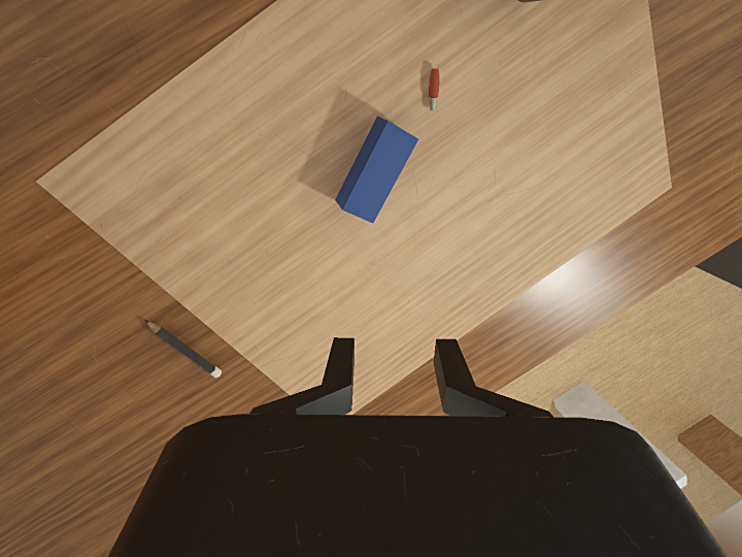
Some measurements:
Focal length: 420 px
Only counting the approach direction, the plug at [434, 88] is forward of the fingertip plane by 26.5cm.
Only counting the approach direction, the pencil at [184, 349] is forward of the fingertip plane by 19.4cm.
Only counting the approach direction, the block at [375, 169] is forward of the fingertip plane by 23.0cm.
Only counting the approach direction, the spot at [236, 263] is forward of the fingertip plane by 21.9cm.
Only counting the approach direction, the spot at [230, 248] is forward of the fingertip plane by 21.8cm.
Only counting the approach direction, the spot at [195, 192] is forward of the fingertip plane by 21.1cm.
